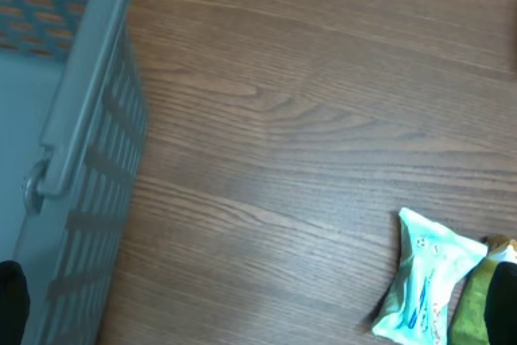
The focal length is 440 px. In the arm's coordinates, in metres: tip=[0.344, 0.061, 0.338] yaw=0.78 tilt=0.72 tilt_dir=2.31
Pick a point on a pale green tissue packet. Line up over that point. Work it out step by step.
Pale green tissue packet: pixel (440, 254)
Spot straight below the gripper: (233, 259)
Error right in the picture ≈ 0.192 m
Error up in the picture ≈ 0.007 m
Picture right, in the arm's axes = (cos(yaw), sin(yaw)) = (cos(0.78), sin(0.78)) = (0.711, 0.703)
Picture up, in the arm's axes = (-sin(yaw), cos(yaw)) = (-0.703, 0.711)
Move = error right × picture right + error up × picture up = 0.192 × (0.711, 0.703) + 0.007 × (-0.703, 0.711) = (0.132, 0.140) m
New position = tip + move = (0.344, 0.061) + (0.132, 0.140) = (0.476, 0.201) m
Distance to move = √(0.132² + 0.140²) = 0.192 m
Lined up to begin with (within 0.02 m)? 0.192 ≥ 0.02, so no
